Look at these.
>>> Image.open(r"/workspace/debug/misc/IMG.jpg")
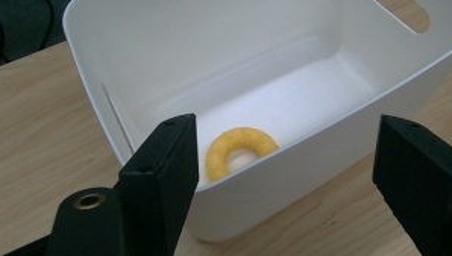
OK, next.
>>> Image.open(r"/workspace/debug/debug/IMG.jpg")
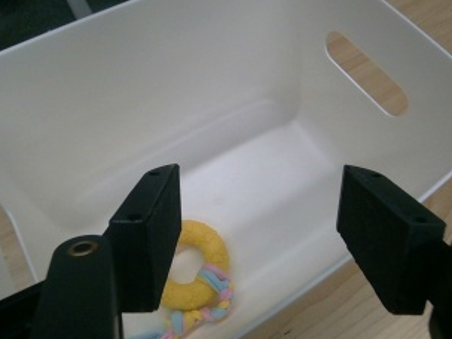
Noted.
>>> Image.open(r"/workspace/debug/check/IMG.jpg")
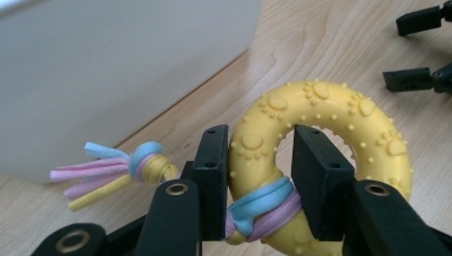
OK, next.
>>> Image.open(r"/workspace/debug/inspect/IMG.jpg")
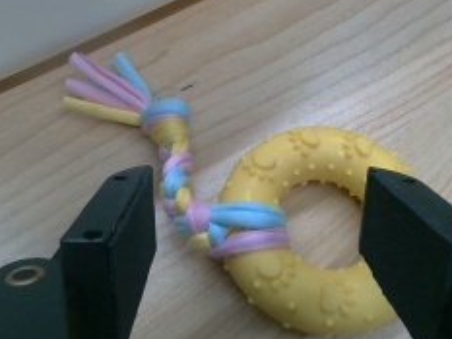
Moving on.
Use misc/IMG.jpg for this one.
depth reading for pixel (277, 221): 29 centimeters
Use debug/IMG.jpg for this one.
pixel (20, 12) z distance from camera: 136 centimeters
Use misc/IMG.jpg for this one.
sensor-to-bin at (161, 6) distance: 28 centimeters
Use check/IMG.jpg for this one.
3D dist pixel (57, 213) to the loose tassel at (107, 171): 12 centimeters
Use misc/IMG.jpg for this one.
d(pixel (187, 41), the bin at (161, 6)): 5 centimeters
